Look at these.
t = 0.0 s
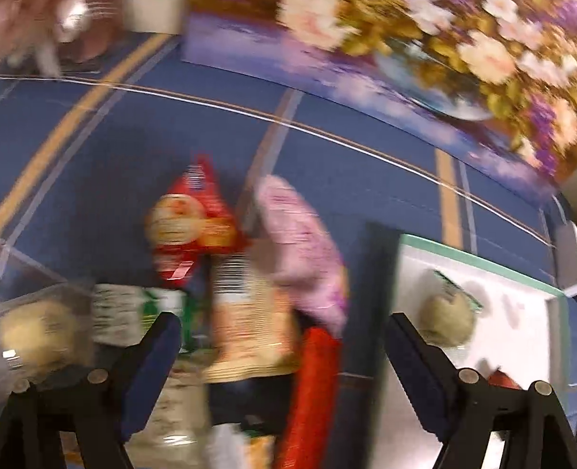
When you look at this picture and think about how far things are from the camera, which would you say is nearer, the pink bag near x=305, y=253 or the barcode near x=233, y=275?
the pink bag
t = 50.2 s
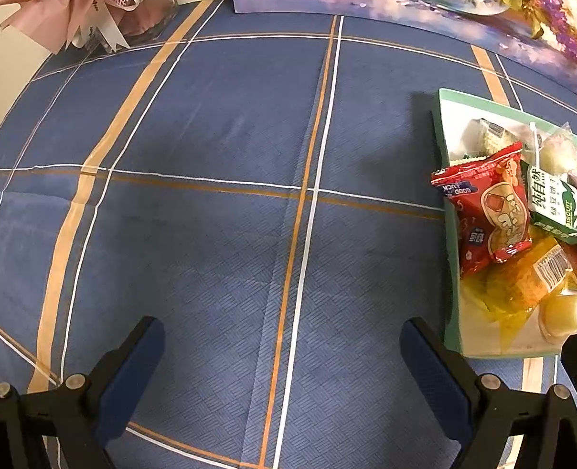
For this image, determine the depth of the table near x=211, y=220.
approximately 22.0 centimeters
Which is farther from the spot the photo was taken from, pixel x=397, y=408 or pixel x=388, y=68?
pixel x=388, y=68
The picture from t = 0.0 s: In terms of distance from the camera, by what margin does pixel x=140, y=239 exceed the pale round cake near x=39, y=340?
approximately 9.0 centimeters
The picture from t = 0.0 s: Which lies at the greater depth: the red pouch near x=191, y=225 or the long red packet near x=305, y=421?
the red pouch
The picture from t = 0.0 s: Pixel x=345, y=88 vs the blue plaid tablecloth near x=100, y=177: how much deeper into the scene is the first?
approximately 8.5 centimeters
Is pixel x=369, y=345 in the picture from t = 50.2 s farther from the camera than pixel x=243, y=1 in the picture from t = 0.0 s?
no
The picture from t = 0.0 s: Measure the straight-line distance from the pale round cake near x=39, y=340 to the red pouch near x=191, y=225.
approximately 12.7 centimeters
